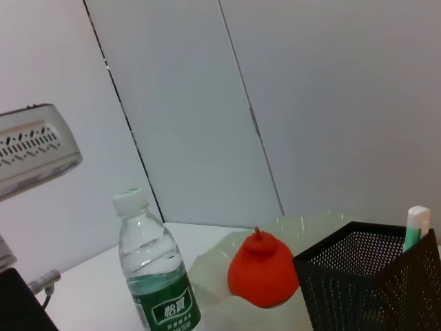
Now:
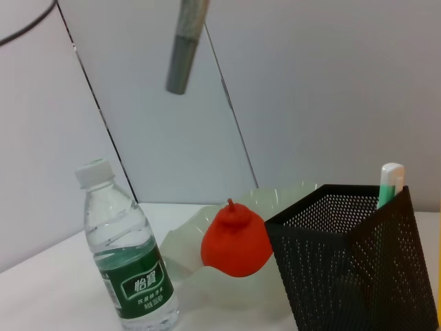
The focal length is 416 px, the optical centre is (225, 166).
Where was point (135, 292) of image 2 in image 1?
[165, 317]
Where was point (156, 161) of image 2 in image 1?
[184, 183]
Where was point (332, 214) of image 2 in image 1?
[359, 250]
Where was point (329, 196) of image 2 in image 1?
[355, 233]
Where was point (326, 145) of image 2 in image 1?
[353, 175]
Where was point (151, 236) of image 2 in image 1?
[181, 263]
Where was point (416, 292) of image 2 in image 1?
out of view
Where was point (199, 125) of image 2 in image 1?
[227, 150]
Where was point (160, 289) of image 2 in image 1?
[188, 315]
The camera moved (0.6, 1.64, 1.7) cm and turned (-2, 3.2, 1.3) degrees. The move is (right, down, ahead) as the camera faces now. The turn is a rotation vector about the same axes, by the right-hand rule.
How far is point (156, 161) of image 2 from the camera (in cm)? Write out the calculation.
In image 1: (184, 183)
Lens distortion: small
With the camera's turn undone = (184, 183) rotated by (2, -3.2, -1.3) degrees = (161, 170)
Shift in y = 170 - 161 = 9 px, too small to triangulate
Depth by eye ≈ 84.9 cm
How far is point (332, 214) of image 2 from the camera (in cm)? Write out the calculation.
In image 1: (359, 250)
Lens distortion: small
With the camera's turn undone = (359, 250) rotated by (2, -3.2, -1.3) degrees = (335, 231)
Shift in y = 231 - 214 = 17 px
Pixels from centre = 231 - 166 = 65 px
Depth = (focal length · move down - pixels from centre · move ahead) / shift = (416 · 1.64 - 65 · 1.7) / 17 = (682.24 - 110.5) / 17 = 571.74 / 17 = 33.6 cm
